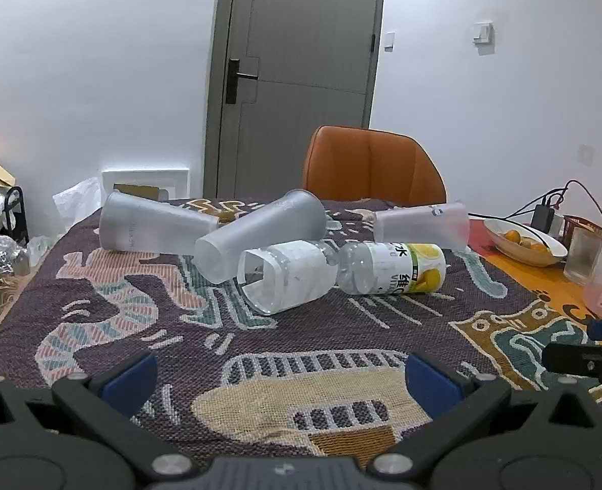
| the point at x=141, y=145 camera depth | 5.7 feet |
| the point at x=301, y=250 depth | 1.3 feet |
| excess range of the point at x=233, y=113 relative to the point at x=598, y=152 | 3.4 feet |
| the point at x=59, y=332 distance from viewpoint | 1.0 feet |
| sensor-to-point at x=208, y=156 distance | 6.1 feet |
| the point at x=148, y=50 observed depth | 5.1 feet |
